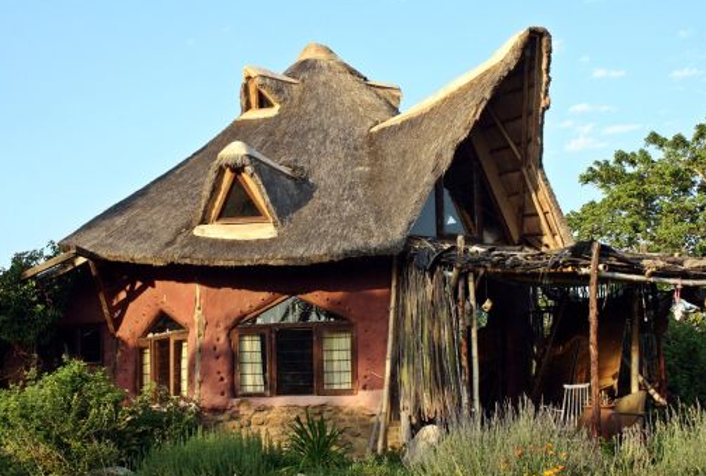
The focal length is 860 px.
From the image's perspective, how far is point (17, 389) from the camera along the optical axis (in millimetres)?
11352

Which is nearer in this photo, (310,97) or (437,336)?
(437,336)

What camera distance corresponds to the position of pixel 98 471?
10453mm

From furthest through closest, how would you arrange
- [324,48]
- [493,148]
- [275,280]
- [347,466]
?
[324,48], [493,148], [275,280], [347,466]

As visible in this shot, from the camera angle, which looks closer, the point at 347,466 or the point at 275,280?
the point at 347,466

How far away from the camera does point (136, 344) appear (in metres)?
14.0

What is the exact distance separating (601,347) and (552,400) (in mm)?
1487

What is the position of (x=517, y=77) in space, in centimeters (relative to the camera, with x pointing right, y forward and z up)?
(271, 1429, 264)

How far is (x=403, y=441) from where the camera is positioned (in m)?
11.8

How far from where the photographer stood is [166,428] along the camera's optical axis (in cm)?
1220

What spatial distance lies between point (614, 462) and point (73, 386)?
680cm

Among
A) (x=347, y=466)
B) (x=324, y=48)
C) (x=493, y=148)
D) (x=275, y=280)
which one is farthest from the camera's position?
(x=324, y=48)

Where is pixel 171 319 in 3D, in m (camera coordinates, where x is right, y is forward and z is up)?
(-2.87, 13.70, -1.29)

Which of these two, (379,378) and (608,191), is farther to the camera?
(608,191)

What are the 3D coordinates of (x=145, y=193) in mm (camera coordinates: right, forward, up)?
(-3748, 15638, 810)

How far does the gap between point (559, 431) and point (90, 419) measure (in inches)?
229

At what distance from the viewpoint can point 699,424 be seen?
8.80 m

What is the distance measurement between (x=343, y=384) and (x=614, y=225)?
564 inches

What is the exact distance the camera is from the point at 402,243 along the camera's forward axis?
1181 cm

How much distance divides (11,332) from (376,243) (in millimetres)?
6437

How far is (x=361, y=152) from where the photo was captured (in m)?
14.8

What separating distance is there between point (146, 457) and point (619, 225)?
17000 millimetres

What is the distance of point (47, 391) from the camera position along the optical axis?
10896 millimetres
